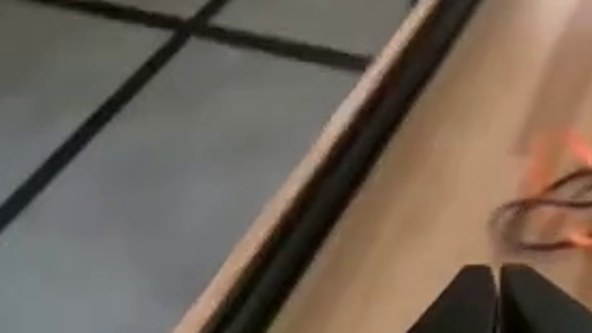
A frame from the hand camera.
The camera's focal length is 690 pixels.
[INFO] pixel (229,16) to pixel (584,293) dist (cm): 193.8
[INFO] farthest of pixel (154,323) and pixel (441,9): pixel (154,323)
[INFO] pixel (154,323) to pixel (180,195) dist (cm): 33.5
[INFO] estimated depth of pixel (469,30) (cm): 44.8
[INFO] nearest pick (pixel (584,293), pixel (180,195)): pixel (584,293)
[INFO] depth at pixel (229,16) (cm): 214.4
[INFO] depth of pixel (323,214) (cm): 36.2
